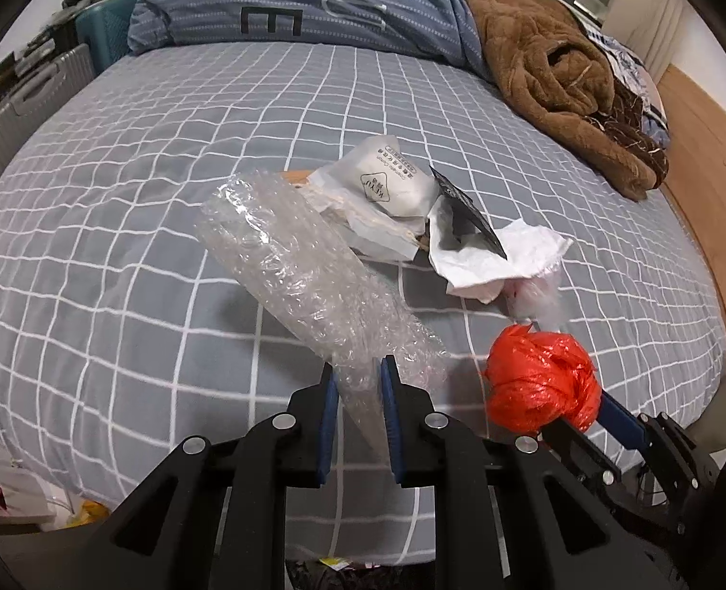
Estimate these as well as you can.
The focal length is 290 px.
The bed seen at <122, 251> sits 17.4 cm from the camera.
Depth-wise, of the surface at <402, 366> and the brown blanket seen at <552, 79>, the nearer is the surface at <402, 366>.
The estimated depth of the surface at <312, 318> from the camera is 9.8 cm.
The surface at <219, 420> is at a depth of 14.0 cm.
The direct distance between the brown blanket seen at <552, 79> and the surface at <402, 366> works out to 73.7 cm.
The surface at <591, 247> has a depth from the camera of 30.1 cm.
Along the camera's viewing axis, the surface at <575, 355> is 12.7 cm out.
